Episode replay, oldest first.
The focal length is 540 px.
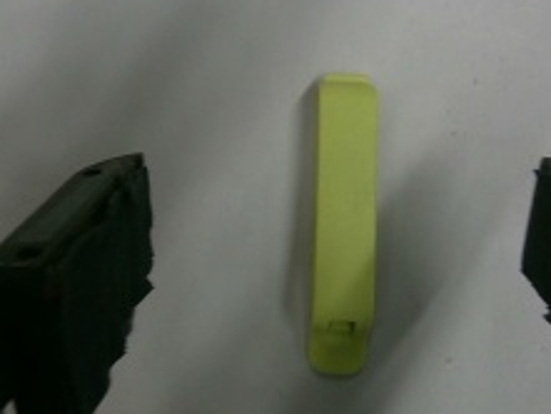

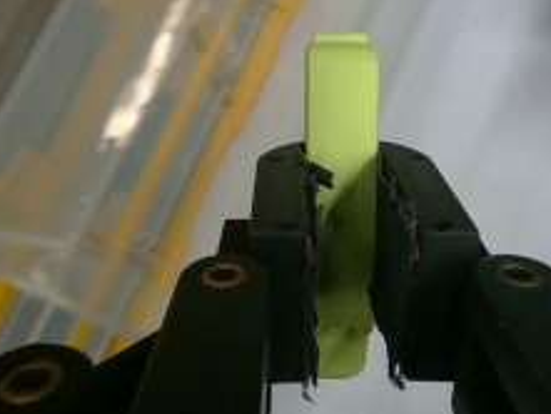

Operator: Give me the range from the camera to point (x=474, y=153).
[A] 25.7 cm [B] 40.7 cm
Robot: [B]
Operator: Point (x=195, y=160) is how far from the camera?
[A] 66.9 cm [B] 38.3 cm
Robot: [B]
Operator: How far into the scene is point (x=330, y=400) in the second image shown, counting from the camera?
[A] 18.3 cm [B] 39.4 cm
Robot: [B]
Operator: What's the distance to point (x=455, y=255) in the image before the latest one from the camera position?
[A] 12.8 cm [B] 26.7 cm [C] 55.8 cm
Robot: [A]
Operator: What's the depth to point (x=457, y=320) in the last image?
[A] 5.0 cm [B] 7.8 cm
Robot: [B]
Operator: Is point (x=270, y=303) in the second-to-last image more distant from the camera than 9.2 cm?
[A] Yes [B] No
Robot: [A]
